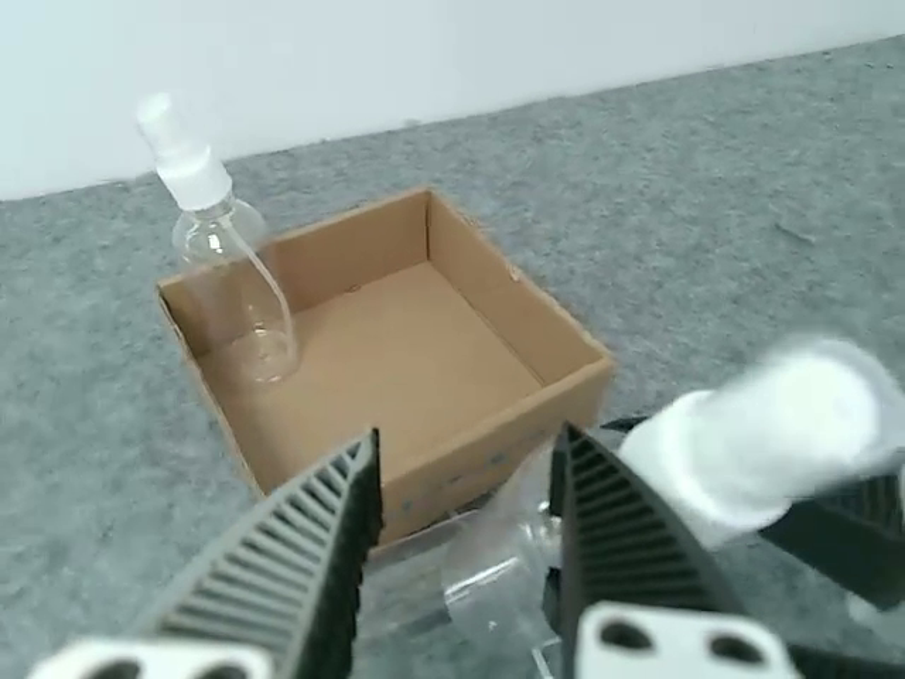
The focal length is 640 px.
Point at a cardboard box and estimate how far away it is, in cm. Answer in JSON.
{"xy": [431, 343], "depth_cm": 41.3}
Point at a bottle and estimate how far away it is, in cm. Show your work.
Location: (218, 232)
Edges: (176, 250), (264, 221)
Span in pixels = √((264 − 176)² + (250 − 221)²) = 93 px
Real span ≈ 4.6 cm
Distance = focal length × real span / span in pixels = 640 × 4.6 / 93 = 31.7 cm
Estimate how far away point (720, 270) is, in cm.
45.0
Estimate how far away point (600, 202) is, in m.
0.493
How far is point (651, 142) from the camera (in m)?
0.538
